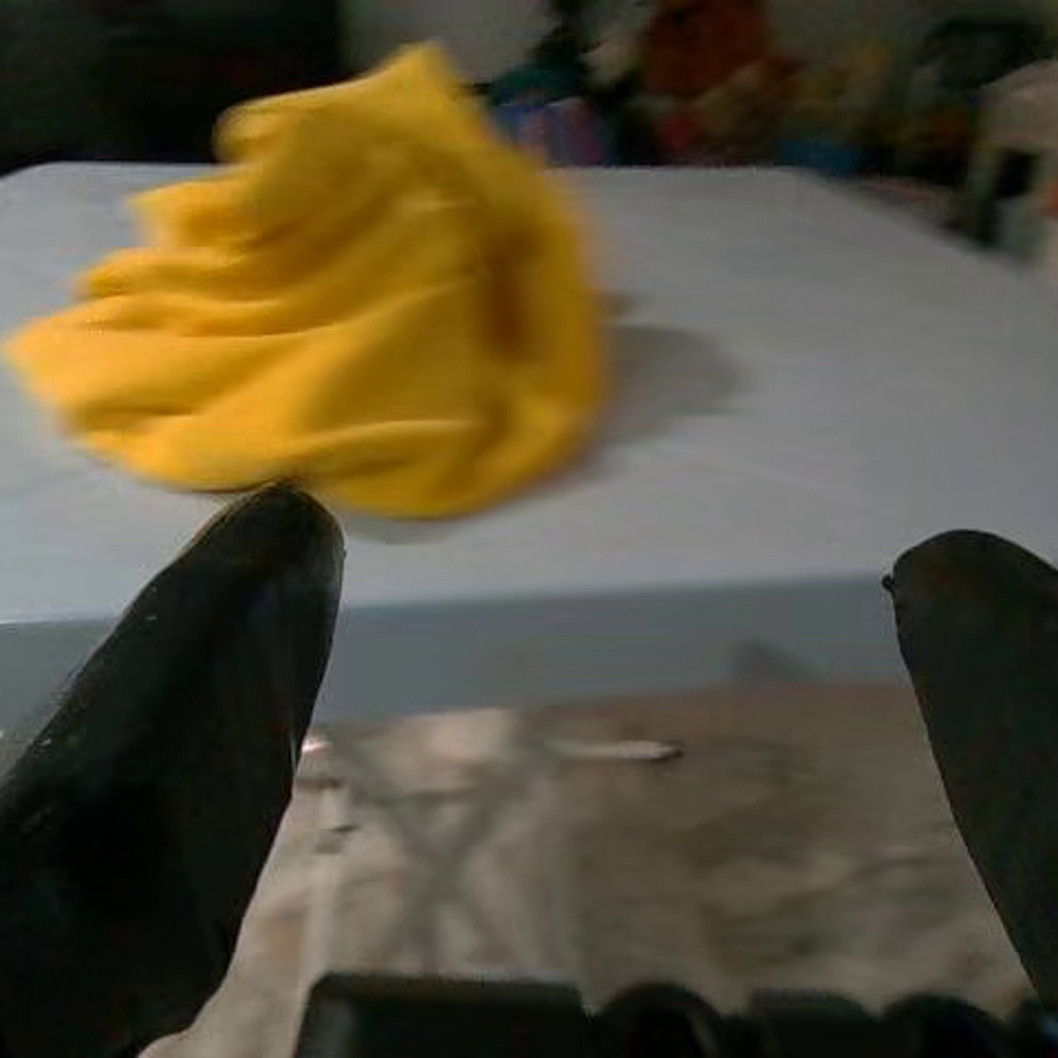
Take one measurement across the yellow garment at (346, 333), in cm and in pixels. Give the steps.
Actual size: about 15.4 cm
Edge pixels: (178, 488), (533, 162)
Size in the image = sqrt((533 - 178)^2 + (488 - 162)^2) = 482 px
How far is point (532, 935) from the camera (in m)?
0.93
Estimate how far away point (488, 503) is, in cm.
25.7
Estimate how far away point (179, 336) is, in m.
0.30
